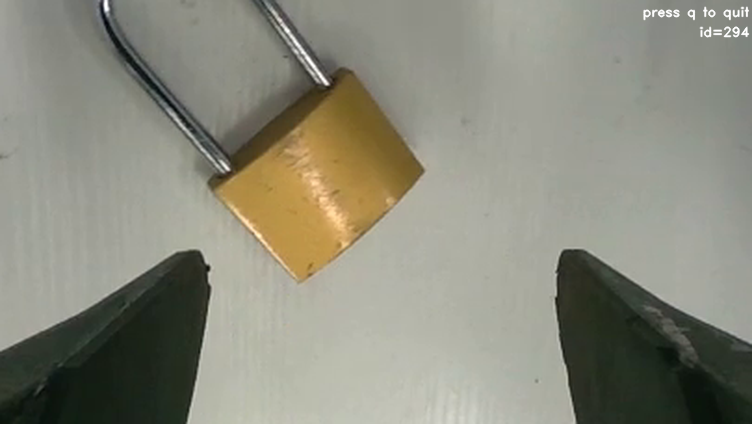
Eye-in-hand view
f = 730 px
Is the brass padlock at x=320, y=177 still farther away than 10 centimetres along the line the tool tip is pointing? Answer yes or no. No
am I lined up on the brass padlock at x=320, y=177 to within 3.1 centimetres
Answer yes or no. No
